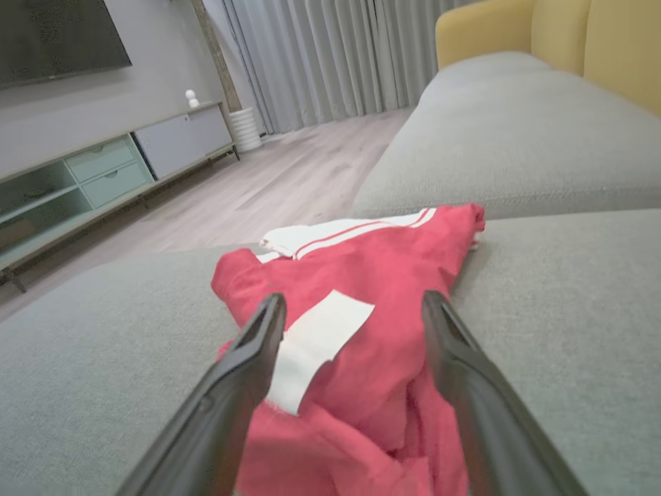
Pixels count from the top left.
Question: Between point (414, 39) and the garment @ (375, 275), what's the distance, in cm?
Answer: 349.4 centimetres

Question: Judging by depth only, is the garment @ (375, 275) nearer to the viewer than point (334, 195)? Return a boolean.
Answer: true

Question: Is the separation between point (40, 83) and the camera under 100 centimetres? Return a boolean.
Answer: false

